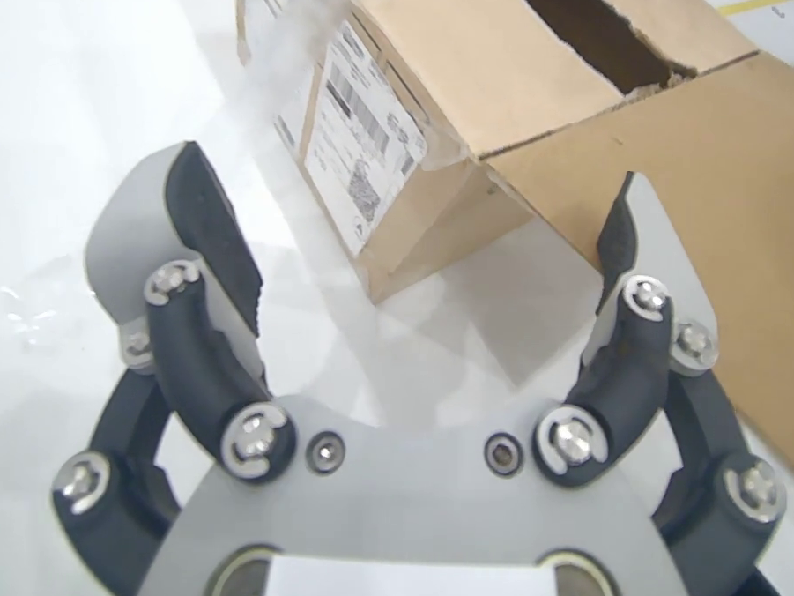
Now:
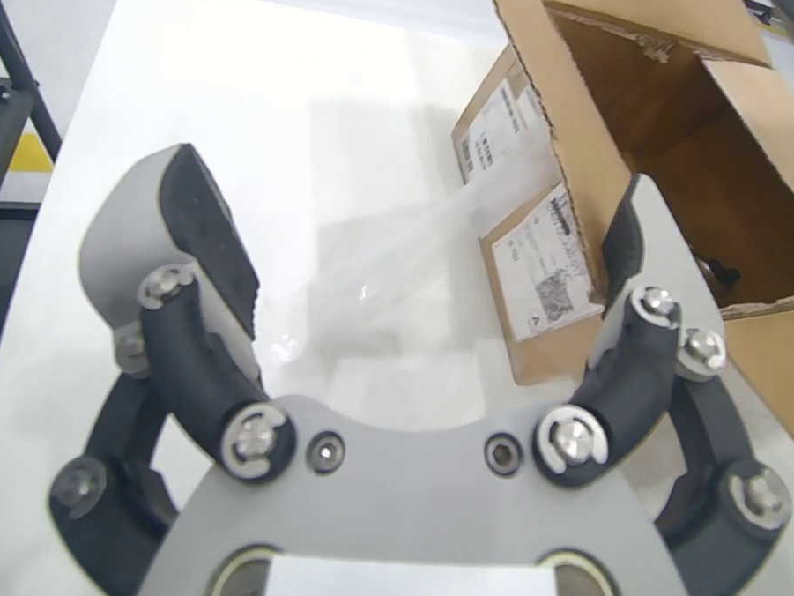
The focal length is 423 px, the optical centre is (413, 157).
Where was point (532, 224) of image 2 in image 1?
[322, 121]
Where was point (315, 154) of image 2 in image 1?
[56, 127]
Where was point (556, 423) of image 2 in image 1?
on the gripper
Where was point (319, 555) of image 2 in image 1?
on the gripper
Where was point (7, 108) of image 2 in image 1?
out of view
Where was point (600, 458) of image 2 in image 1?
on the gripper
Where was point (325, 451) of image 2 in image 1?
on the gripper
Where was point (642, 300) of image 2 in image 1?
on the gripper
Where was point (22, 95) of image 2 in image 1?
out of view
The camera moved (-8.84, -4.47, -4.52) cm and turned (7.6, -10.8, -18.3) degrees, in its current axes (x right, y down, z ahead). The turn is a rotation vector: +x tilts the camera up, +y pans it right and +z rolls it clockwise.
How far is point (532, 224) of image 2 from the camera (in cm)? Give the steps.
In image 1: (322, 121)
Lens distortion: small
With the camera's turn undone = (322, 121) rotated by (-7.6, 10.8, 18.3) degrees = (409, 163)
Disparity in x = 409 - 532 = -123 px
Pixels from centre = 409 - 413 = -4 px
Depth = (focal length * move right - pixels from centre * move ahead) / disparity = (423 * (-8.84) - (-4) * (-4.52)) / (-123) = (-3739.32 - 18.08) / (-123) = -3757.4 / (-123) = 30.5 cm
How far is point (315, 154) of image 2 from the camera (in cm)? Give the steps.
In image 1: (56, 127)
Lens distortion: too large to triangulate
Depth ~ 36.0 cm
